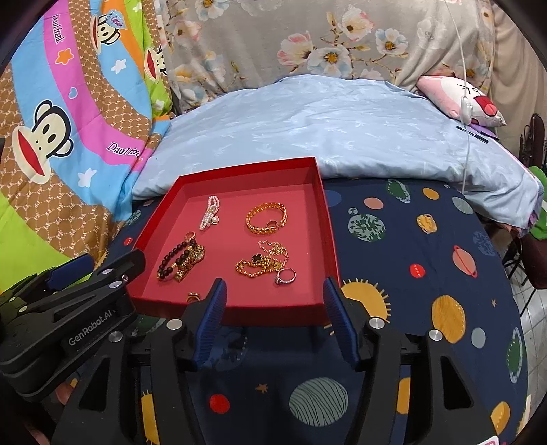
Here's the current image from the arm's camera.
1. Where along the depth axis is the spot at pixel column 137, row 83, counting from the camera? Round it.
50cm
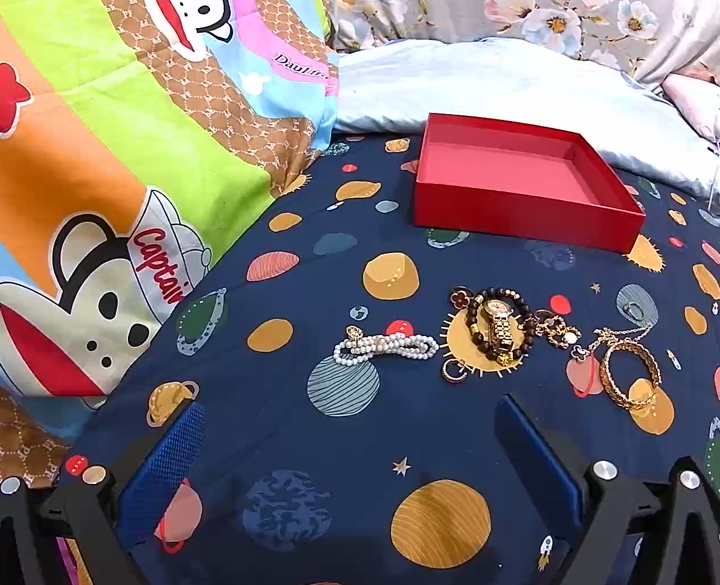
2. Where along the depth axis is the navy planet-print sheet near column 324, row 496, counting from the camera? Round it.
17cm
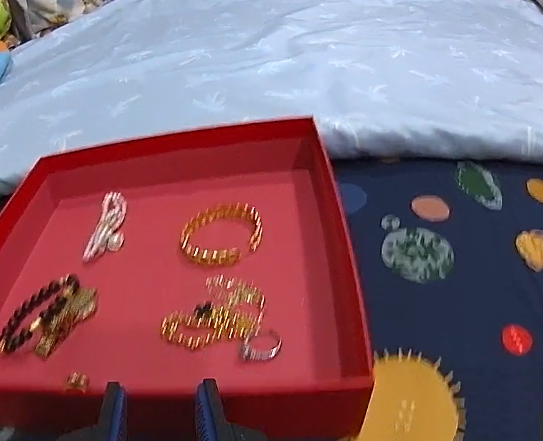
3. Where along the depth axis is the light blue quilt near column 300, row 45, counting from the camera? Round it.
55cm
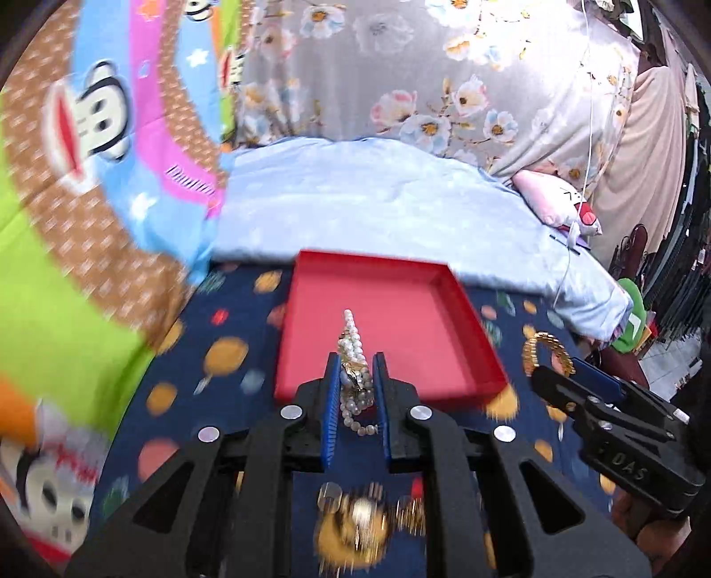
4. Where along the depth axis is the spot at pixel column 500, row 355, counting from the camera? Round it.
35cm
